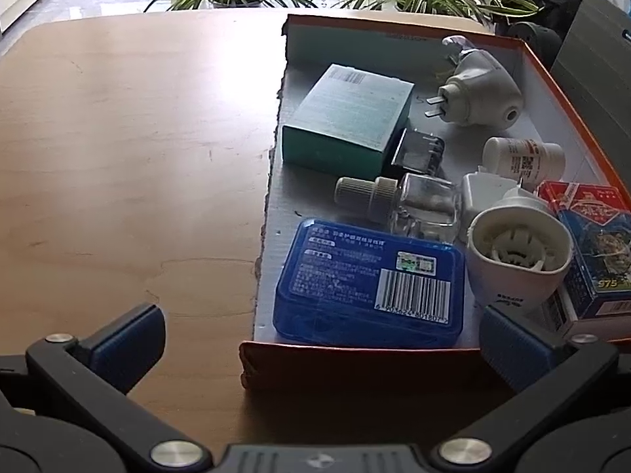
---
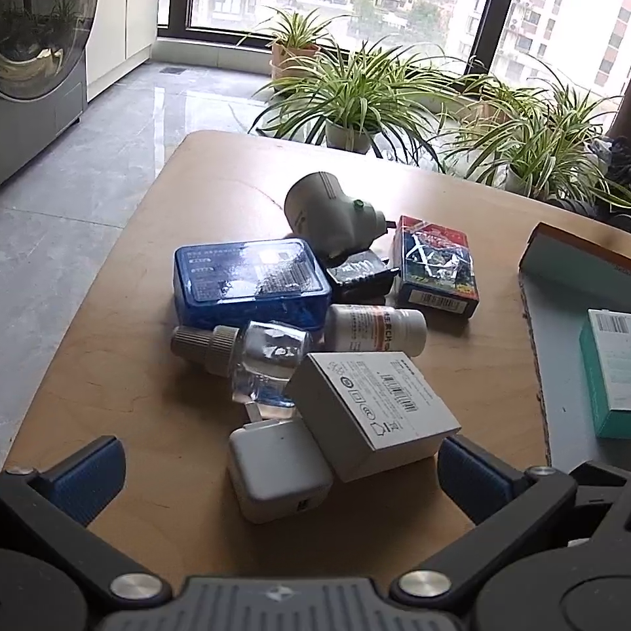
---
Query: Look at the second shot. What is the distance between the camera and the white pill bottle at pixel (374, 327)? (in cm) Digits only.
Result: 27.1
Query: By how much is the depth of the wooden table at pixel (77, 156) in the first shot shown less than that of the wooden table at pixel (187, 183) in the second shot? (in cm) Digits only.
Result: 7.7
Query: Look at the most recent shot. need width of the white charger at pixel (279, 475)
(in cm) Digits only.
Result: 4.2
